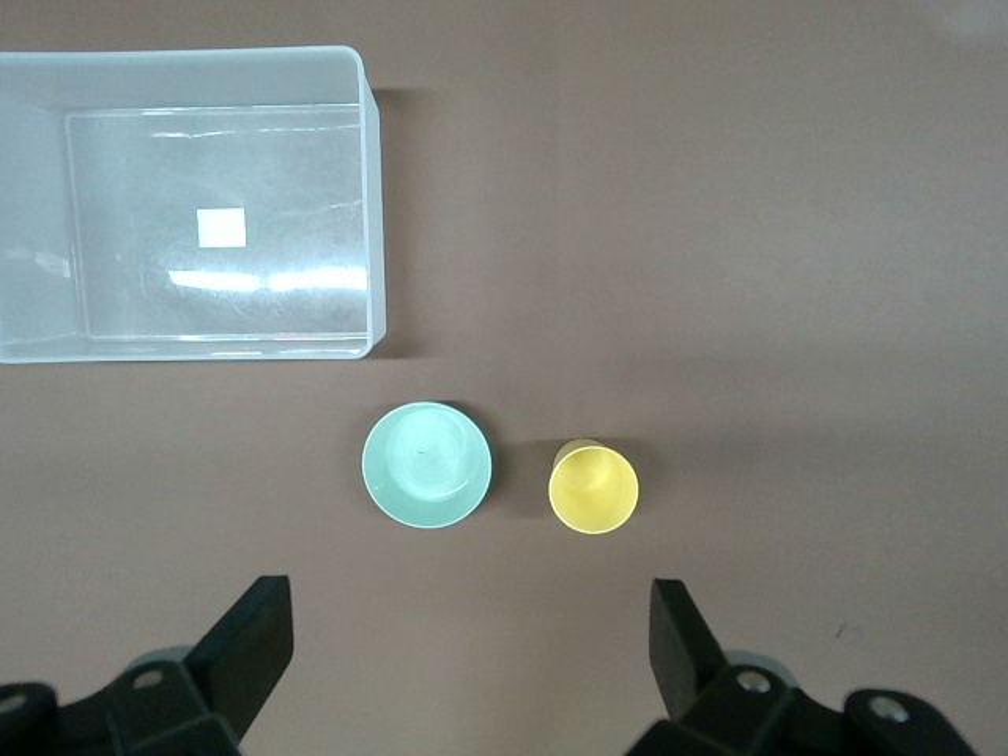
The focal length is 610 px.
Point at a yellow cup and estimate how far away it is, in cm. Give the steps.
Location: (592, 481)
Opposite edges: (553, 469), (633, 509)
Apparent span = √((633 - 553)² + (509 - 469)²) = 89 px
Physical span ≈ 8.7 cm
Depth = focal length × physical span / apparent span = 610 × 8.7 / 89 = 59.6 cm
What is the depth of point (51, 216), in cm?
56.2
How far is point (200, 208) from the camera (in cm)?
57.1
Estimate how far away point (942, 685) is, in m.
0.62
